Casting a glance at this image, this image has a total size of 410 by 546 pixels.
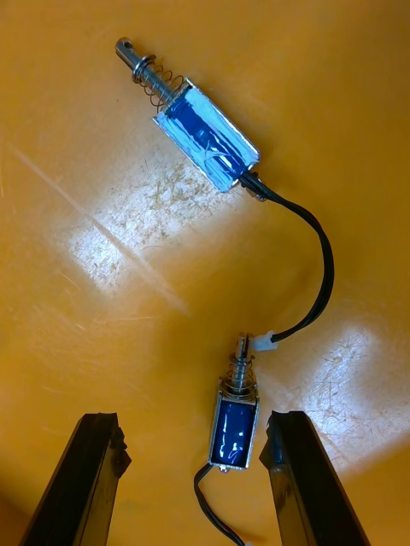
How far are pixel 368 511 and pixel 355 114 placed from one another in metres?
0.161

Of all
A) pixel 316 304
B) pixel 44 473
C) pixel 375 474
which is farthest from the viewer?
pixel 44 473

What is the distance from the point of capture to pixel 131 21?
0.099 metres

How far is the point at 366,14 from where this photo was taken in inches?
3.56

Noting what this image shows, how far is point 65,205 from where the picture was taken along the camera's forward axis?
0.119 metres

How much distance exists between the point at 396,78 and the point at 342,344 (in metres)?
0.086

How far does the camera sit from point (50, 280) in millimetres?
129

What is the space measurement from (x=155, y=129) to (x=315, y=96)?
0.049m

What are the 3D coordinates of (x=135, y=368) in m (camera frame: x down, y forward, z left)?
(0.042, 0.136, 0.025)

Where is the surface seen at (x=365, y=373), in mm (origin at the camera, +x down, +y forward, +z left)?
(40, 124, -62)

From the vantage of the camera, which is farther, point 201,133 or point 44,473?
point 44,473

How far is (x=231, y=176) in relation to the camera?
0.095 meters

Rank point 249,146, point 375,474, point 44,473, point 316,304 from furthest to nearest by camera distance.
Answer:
point 44,473 > point 375,474 > point 316,304 > point 249,146

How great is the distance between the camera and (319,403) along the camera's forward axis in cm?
13.1

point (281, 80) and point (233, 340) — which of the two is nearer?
point (281, 80)

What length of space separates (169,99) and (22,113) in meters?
0.054

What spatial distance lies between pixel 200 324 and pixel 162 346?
0.72 inches

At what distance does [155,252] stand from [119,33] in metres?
0.069

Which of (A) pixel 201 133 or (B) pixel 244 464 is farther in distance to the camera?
(B) pixel 244 464

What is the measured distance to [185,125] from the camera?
0.307 feet

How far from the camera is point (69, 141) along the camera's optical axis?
0.367 ft

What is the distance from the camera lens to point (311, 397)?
0.130 meters

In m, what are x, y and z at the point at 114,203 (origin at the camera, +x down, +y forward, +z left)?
(-0.021, 0.116, 0.029)
